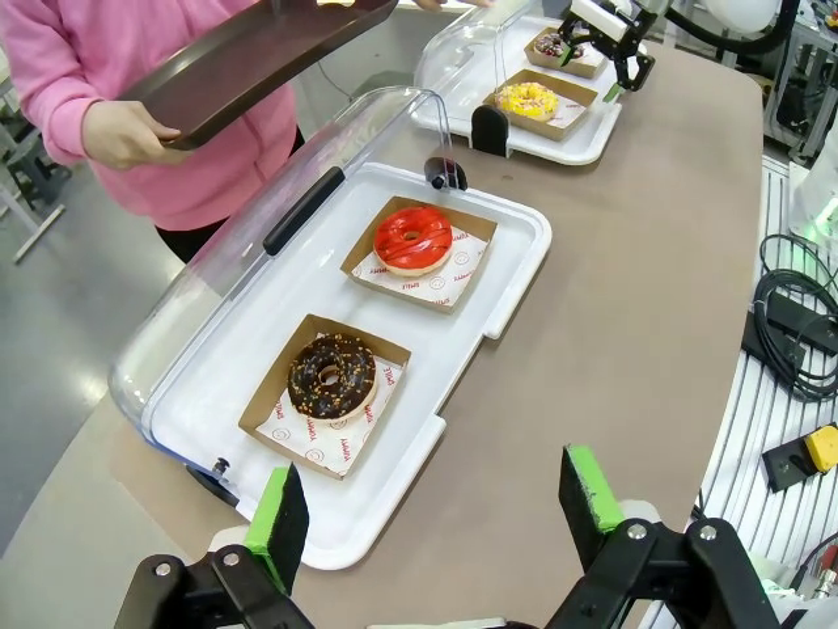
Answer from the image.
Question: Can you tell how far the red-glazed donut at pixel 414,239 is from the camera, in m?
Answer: about 0.541 m

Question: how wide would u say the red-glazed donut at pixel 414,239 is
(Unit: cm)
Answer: about 8.9 cm

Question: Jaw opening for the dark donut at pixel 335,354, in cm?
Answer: about 8.9 cm

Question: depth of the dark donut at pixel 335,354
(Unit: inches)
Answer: about 18.5 in

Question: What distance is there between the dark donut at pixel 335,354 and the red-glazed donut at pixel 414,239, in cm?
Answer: about 16.6 cm

